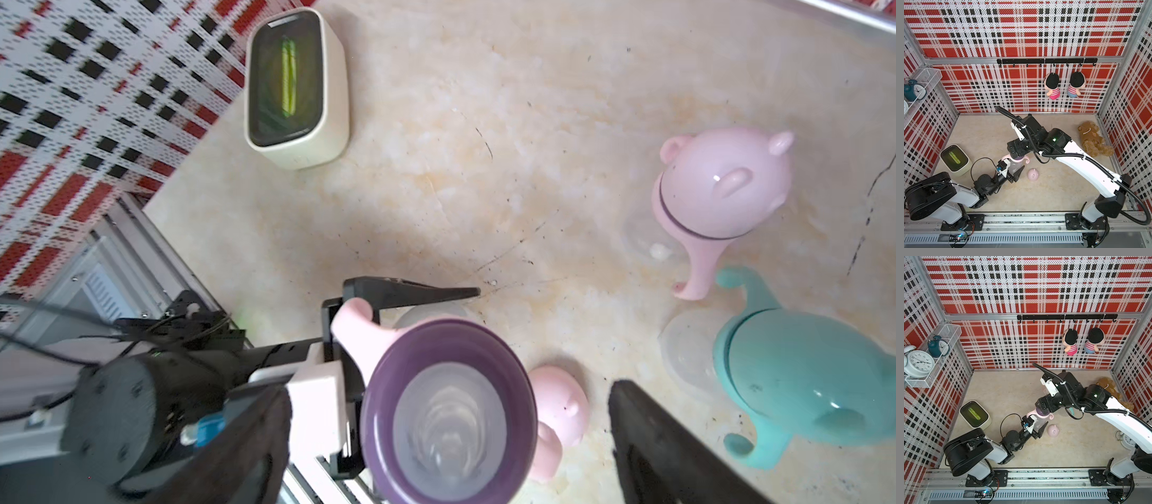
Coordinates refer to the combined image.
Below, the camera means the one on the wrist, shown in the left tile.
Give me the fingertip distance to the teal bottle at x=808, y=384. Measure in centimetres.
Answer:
21.9 centimetres
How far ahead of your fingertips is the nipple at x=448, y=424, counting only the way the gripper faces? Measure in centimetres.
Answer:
1.4 centimetres
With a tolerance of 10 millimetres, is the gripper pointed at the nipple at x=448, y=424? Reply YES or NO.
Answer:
NO
